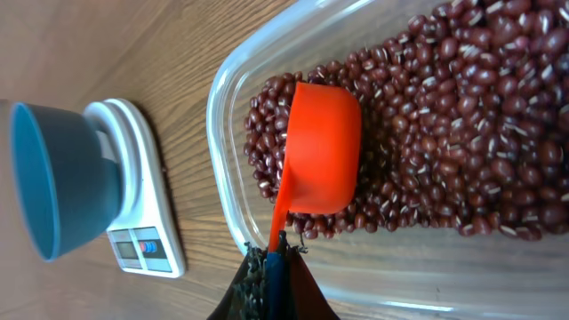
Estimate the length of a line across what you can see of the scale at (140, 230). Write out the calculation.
True size ≈ 21.3 cm
Edges: (109, 100), (153, 275)
Apparent size = √((153 − 109)² + (275 − 100)²) = 180 px
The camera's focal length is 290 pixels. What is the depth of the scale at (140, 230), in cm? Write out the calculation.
Distance from the camera = focal length × true size / apparent size = 290 × 21.3 / 180 = 34.3 cm
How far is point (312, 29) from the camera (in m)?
0.115
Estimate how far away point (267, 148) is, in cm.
15.3
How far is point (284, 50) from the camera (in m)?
0.127
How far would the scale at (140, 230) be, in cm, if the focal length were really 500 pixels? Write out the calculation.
Distance from the camera = focal length × true size / apparent size = 500 × 21.3 / 180 = 59.2 cm
